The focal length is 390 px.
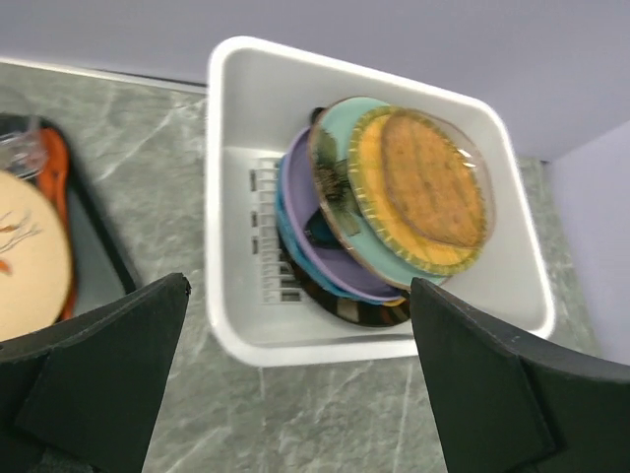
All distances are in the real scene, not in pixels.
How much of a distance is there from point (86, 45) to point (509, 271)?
1.720 ft

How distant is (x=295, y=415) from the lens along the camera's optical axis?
41.7 cm

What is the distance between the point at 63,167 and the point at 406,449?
1.612 ft

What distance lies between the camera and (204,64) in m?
0.459

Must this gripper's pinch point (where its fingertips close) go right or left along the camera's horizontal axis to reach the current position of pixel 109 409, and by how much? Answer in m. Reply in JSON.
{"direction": "left", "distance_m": 0.045}

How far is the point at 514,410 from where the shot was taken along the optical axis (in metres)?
0.072

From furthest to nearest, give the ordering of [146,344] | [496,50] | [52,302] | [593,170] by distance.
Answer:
[593,170], [496,50], [52,302], [146,344]

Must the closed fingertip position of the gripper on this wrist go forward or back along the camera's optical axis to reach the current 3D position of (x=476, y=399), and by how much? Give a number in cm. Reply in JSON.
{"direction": "back", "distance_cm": 6.1}

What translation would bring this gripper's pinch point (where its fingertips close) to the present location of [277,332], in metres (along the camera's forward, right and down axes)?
(0.264, -0.033, 0.083)

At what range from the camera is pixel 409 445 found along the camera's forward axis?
0.458m

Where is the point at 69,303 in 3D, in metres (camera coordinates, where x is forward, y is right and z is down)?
(0.358, -0.229, 0.060)

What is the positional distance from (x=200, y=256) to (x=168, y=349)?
309 mm

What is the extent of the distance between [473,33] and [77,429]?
1.705 ft

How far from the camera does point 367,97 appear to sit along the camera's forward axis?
0.408 m

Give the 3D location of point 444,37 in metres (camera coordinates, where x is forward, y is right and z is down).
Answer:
(0.451, 0.155, -0.237)

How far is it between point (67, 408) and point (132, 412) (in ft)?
0.099

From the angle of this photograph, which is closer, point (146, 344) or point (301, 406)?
point (146, 344)

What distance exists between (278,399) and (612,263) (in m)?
0.640

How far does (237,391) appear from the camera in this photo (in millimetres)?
400

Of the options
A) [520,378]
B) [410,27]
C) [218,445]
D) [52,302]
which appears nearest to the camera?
[520,378]

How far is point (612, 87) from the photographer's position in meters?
0.572

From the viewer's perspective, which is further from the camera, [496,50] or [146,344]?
[496,50]

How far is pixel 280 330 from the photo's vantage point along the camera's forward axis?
41.5cm

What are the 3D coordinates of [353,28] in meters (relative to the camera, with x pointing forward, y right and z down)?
(0.426, 0.045, -0.234)

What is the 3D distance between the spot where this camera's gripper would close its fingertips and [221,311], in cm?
12.1

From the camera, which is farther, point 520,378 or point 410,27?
point 410,27

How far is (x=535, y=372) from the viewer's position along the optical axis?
0.065 m
